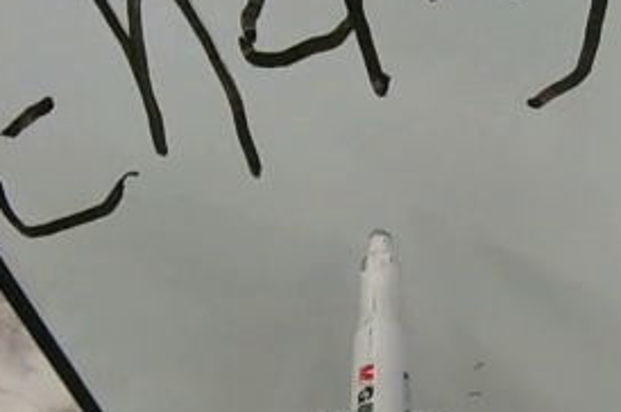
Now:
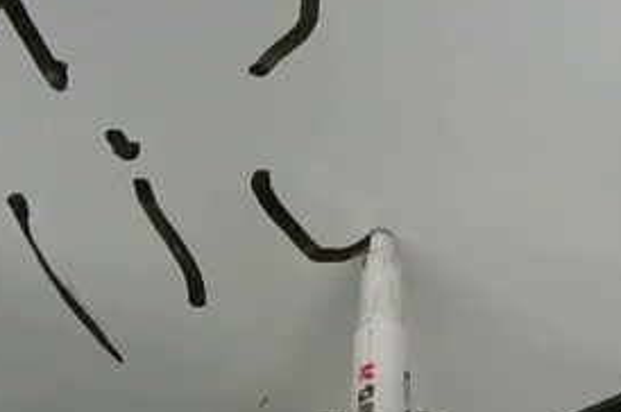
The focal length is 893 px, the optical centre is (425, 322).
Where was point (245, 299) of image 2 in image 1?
[480, 281]
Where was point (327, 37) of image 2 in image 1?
[596, 85]
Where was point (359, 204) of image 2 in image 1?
[591, 224]
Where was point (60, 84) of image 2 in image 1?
[381, 92]
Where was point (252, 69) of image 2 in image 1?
[530, 101]
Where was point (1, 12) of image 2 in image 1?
[352, 33]
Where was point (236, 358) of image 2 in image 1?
[461, 326]
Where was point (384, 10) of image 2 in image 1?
out of view
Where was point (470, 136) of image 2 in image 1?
out of view
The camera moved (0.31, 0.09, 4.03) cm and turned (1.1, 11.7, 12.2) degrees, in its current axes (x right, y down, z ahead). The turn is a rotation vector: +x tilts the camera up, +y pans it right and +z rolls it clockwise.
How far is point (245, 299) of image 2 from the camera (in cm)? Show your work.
Same point in image 1: (480, 281)
Lens distortion: small
With the camera's turn undone = (480, 281) rotated by (-1.1, -11.7, -12.2) degrees = (290, 307)
Disparity in x = 290 - 245 = 45 px
Pixels from centre = 290 - 425 = -135 px
Depth = (focal length · move right - pixels from centre · move ahead) / disparity = (893 · 0.31 - (-135) · 4.03) / 45 = (276.83 - (-544.05)) / 45 = 820.88 / 45 = 18.2 cm
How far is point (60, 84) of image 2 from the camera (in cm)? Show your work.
Same point in image 1: (381, 92)
Lens distortion: small
With the camera's turn undone = (381, 92) rotated by (-1.1, -11.7, -12.2) degrees = (148, 137)
Disparity in x = 148 - 60 = 88 px
Pixels from centre = 148 - 425 = -277 px
Depth = (focal length · move right - pixels from centre · move ahead) / disparity = (893 · 0.31 - (-277) · 4.03) / 88 = (276.83 - (-1116.31)) / 88 = 1393.14 / 88 = 15.8 cm
